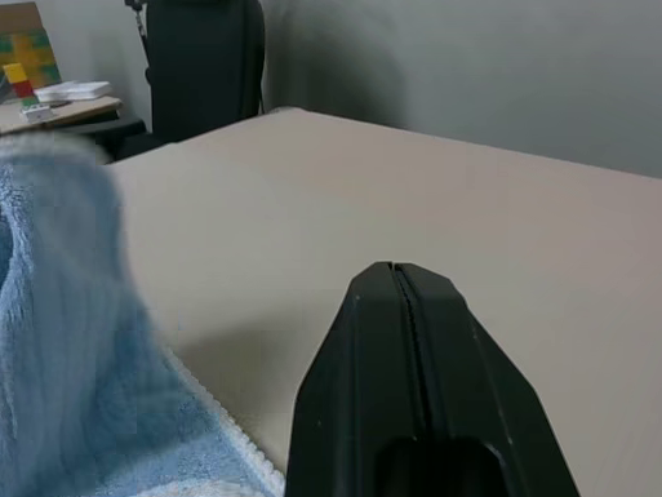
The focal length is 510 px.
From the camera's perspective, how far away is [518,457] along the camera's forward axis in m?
0.06

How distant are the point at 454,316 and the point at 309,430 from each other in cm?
2.6

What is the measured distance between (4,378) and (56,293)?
37mm

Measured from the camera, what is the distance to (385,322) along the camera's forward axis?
71 millimetres

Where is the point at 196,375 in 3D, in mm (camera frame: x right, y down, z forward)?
(-76, 72, 294)

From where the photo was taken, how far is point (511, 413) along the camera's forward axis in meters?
0.06

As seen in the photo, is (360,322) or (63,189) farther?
(63,189)

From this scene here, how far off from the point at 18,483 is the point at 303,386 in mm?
204

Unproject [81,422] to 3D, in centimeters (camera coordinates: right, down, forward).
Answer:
(-11.2, 7.9, 23.3)

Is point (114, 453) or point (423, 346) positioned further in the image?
point (114, 453)

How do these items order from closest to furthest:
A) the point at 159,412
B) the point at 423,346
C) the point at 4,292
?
the point at 423,346
the point at 4,292
the point at 159,412

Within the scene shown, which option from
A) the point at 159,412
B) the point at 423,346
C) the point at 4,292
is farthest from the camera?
the point at 159,412

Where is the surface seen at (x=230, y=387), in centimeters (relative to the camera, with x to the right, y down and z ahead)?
(-5.5, 7.6, 28.3)

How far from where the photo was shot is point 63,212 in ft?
0.64

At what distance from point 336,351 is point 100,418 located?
21.4 cm

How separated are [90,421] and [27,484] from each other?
0.03 metres

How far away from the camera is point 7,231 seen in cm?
18.5

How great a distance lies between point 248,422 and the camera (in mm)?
260

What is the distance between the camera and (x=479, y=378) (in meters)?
0.07

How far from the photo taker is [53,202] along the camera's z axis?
0.630 feet

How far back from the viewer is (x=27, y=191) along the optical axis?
0.603ft

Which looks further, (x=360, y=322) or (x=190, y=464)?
(x=190, y=464)
